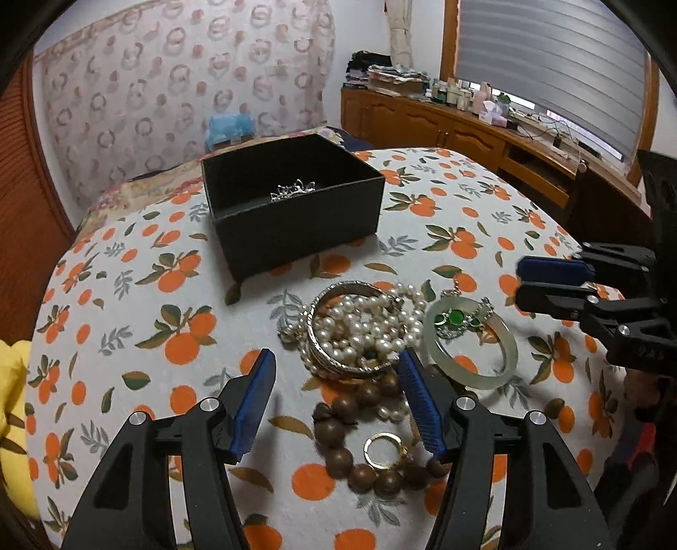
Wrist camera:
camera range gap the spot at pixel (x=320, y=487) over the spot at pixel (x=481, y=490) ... 61 millimeters
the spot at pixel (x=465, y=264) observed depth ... 207 millimeters
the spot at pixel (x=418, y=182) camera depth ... 300 millimeters
